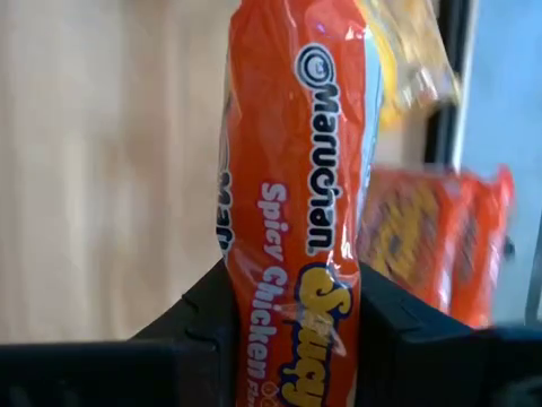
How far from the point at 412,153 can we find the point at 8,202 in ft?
1.169

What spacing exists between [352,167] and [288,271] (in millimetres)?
24

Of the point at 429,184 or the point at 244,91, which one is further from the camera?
the point at 429,184

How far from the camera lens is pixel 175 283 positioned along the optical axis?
319mm

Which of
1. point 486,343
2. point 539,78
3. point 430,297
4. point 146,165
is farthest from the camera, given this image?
point 539,78

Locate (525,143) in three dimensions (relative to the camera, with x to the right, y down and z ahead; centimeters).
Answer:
(103.5, -24.6, 154.5)

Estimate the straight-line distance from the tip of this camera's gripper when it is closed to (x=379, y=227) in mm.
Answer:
211

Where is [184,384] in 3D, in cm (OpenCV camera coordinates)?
(-0.9, 1.9, 3.9)

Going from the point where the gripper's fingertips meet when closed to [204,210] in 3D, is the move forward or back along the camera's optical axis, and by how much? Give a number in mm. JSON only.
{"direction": "forward", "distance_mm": 206}

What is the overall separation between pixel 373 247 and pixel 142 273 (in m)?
0.195

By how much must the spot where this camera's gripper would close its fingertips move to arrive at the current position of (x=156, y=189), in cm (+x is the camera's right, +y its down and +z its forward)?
(-10.0, -3.0, 19.0)

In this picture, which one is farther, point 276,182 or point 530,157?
point 530,157

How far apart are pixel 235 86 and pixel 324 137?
21 mm

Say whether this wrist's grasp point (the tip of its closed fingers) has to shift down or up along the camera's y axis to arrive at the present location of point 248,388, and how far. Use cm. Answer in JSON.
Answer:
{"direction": "down", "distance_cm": 1.8}

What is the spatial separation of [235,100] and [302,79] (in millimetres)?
14

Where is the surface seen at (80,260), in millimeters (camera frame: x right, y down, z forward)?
(-157, 47, 291)

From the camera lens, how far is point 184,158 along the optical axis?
0.302 m

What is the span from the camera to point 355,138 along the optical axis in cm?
7.4

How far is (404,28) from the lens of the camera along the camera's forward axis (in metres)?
0.298

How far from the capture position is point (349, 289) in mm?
72

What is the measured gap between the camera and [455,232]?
0.844 feet

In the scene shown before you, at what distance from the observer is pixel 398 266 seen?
0.923 ft

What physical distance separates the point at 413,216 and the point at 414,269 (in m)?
0.039

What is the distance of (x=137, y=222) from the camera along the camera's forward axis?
0.984 ft

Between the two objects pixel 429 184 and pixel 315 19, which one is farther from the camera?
pixel 429 184

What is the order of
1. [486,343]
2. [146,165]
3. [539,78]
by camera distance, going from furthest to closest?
[539,78], [146,165], [486,343]

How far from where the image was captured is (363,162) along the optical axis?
7.7cm
